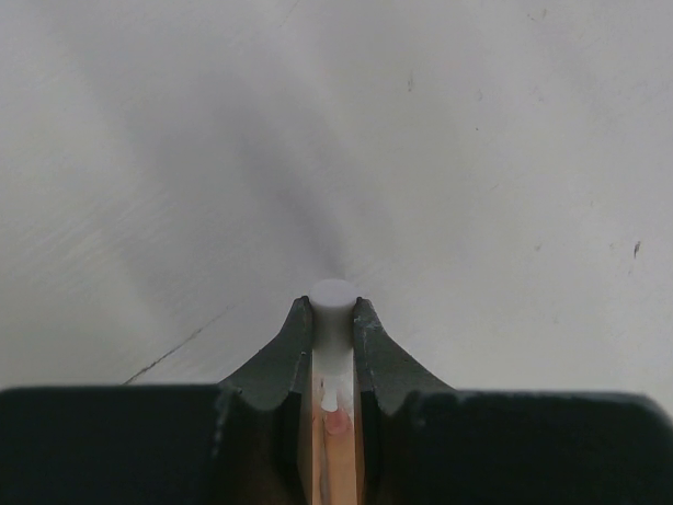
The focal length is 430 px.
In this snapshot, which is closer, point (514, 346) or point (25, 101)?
point (25, 101)

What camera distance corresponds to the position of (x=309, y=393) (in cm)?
9.7

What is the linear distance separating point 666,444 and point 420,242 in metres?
0.147

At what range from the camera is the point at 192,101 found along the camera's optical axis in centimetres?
16.4

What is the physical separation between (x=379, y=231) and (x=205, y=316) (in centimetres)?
7.7

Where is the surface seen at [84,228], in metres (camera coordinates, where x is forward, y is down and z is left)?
(0.161, -0.009, 0.095)

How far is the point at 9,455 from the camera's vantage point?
1.24 inches

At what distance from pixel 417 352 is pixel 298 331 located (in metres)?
0.083

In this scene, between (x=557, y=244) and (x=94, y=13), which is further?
(x=557, y=244)

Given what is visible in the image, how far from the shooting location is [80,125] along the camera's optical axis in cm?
15.9

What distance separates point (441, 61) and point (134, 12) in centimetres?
11.9

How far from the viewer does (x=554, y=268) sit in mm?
185

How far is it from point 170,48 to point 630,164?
0.647 ft

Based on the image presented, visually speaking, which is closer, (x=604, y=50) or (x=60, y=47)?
(x=60, y=47)

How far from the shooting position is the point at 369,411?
0.061 meters

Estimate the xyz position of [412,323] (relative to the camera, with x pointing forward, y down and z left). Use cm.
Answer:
(17.8, 3.0, -3.2)

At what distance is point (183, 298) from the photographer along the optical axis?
167 millimetres

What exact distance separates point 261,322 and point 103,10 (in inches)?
5.12

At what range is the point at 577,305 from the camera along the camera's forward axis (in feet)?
0.615

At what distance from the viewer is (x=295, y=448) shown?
0.069m

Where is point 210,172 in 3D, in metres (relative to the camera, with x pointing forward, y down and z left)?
(0.166, -0.031, 0.048)
